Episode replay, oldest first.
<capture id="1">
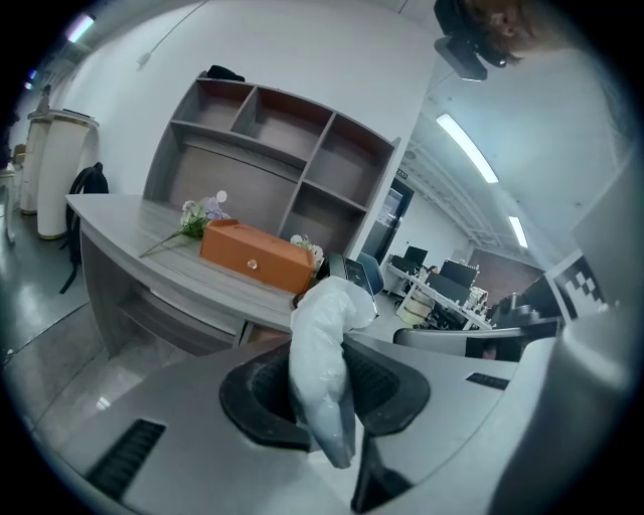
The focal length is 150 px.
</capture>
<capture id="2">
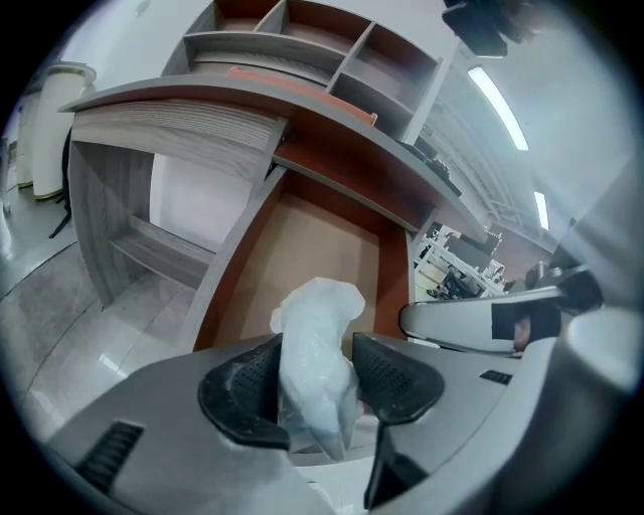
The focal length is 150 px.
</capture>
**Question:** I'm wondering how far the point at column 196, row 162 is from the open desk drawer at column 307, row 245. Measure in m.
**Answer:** 0.17 m

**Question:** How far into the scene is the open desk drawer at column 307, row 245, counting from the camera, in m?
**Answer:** 0.19 m

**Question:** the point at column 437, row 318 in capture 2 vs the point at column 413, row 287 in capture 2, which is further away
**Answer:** the point at column 413, row 287 in capture 2

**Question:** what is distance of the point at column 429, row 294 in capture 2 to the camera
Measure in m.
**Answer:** 2.17 m

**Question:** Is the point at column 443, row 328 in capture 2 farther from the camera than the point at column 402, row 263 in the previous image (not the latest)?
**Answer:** no

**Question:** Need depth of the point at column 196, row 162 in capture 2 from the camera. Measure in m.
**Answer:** 0.13 m

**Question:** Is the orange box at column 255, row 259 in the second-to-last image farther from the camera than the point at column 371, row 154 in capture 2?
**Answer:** yes

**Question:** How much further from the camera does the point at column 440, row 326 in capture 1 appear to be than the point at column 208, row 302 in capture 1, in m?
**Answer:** 2.03 m

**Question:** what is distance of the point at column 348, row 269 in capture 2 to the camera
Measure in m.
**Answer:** 0.20 m

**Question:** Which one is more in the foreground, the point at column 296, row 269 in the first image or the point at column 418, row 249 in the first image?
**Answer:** the point at column 296, row 269 in the first image

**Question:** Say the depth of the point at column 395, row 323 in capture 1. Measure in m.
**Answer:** 2.17 m

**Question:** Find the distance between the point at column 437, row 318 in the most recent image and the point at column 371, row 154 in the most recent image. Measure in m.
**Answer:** 0.15 m

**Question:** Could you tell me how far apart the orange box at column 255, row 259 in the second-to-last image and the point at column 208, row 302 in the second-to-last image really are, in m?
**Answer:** 0.13 m

